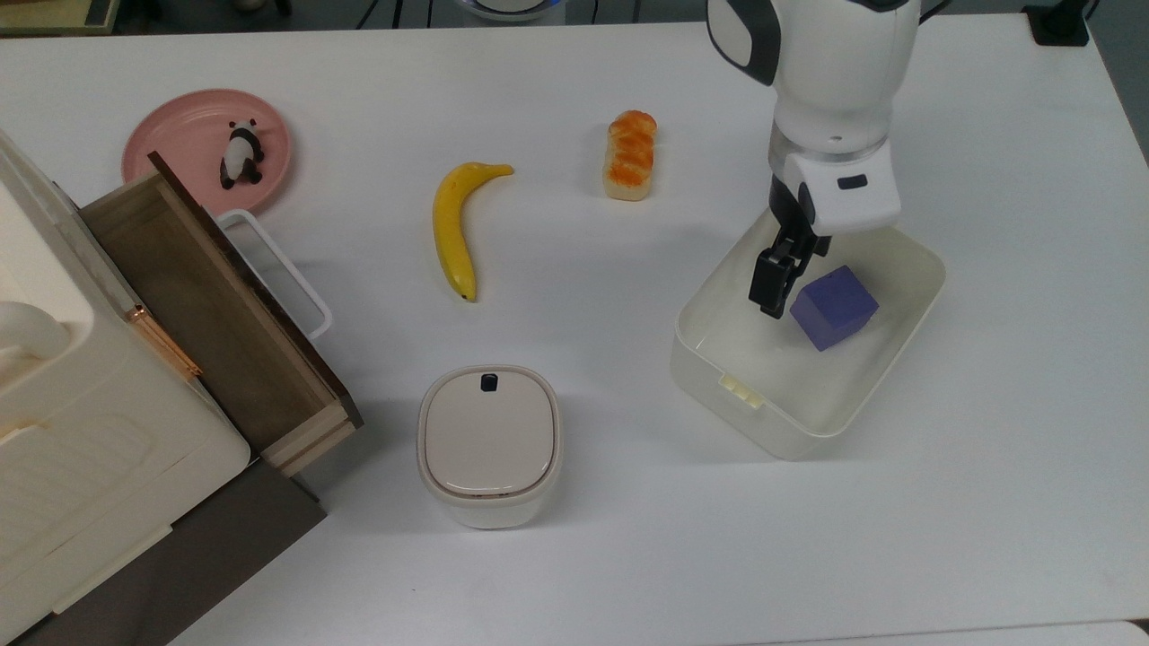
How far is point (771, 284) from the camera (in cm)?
70.8
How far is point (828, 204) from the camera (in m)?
0.598
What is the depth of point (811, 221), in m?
0.616
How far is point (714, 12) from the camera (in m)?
0.620
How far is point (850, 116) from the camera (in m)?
0.572
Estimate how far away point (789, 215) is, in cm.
68.2
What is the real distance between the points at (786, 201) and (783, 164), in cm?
4.4
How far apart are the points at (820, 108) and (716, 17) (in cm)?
11.7
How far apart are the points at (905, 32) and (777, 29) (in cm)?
8.7
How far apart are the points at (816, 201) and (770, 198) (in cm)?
10.1
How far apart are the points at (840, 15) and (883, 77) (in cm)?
5.9
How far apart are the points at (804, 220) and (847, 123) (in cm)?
11.3
